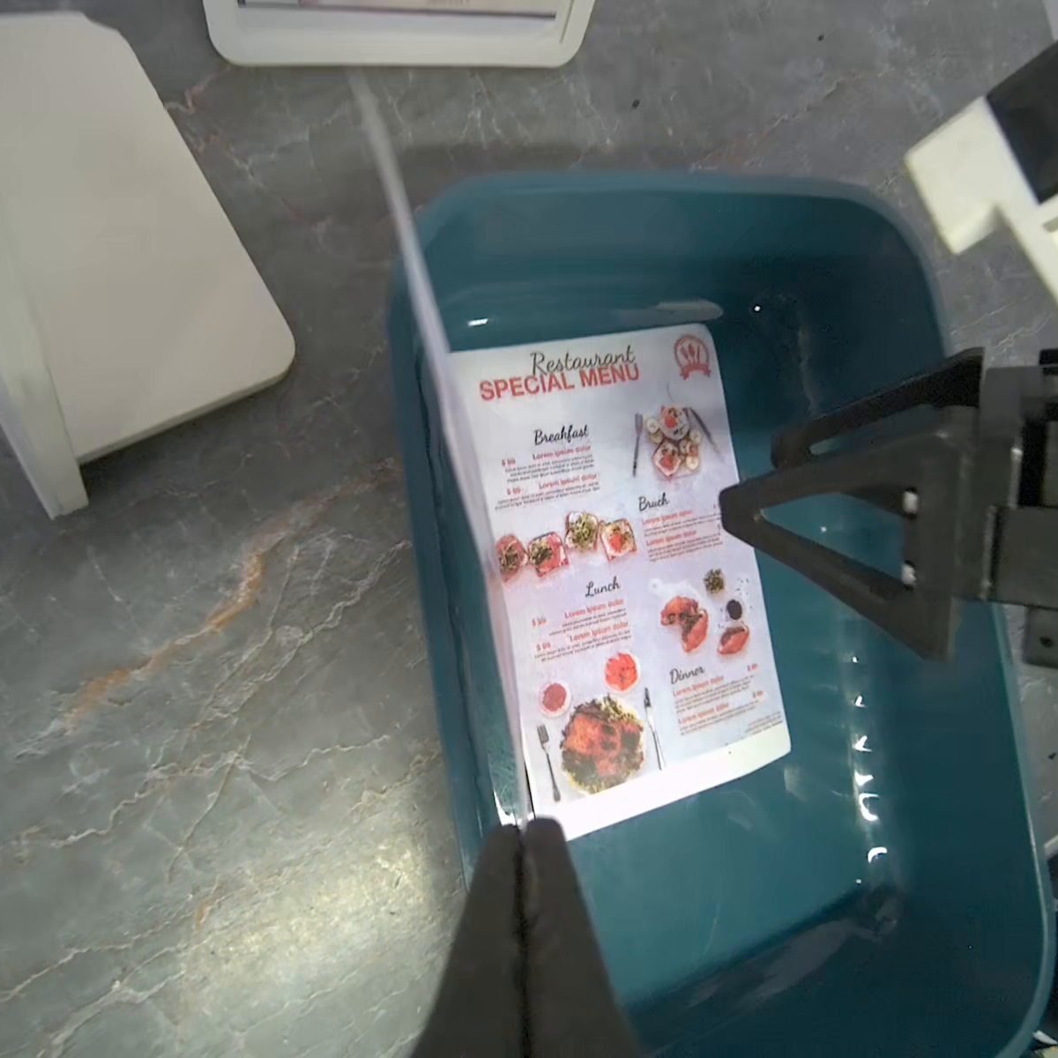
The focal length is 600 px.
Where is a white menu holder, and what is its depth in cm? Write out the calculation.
Position in the image: (405, 34)
Edges: (210, 33), (584, 33)
Apparent size = 584 - 210 = 374 px
Physical size ≈ 16.7 cm
Distance = focal length * physical size / apparent size = 600 * 16.7 / 374 = 26.8 cm
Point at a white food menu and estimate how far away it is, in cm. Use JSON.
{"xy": [651, 703], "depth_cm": 28.2}
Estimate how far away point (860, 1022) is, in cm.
26.1
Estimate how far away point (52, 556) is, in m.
0.219
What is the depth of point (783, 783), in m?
0.303
